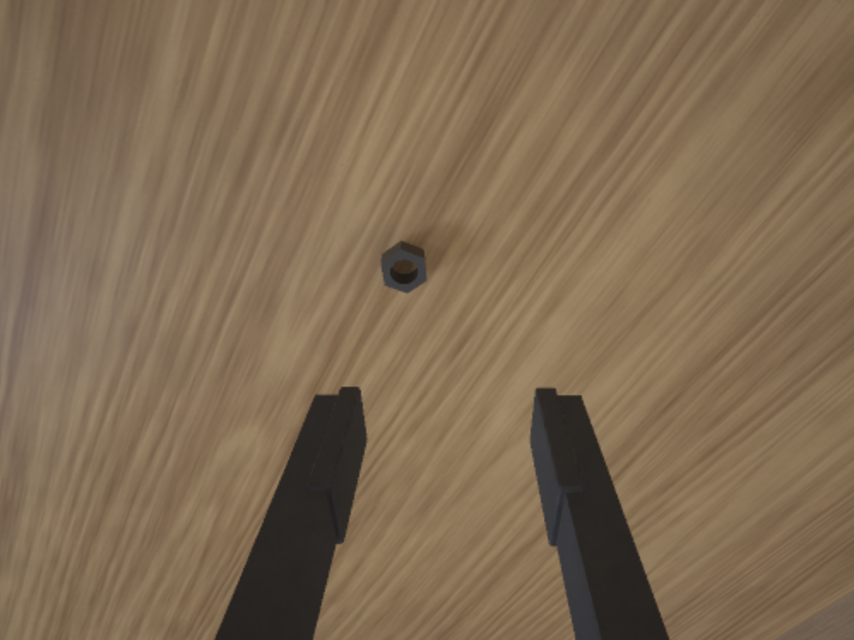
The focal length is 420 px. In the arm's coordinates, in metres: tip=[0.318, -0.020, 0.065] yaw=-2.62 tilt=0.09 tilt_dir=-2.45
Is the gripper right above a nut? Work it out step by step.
Nut: at (397, 278)
Spot straight below the gripper: (434, 279)
Error right in the picture ≈ -0.017 m
Error up in the picture ≈ 0.004 m
Picture right, in the arm's axes = (cos(yaw), sin(yaw)) = (cos(-2.62), sin(-2.62)) = (-0.867, -0.498)
Picture up, in the arm's axes = (-sin(yaw), cos(yaw)) = (0.498, -0.867)
Move = error right * picture right + error up * picture up = -0.017 * (-0.867, -0.498) + 0.004 * (0.498, -0.867) = (0.017, 0.005) m
New position = tip + move = (0.318, -0.020) + (0.017, 0.005) = (0.335, -0.015) m
Distance to move = sqrt(0.017^2 + 0.005^2) = 0.018 m
Lined up (within 0.02 m)? 0.018 < 0.02, so yes
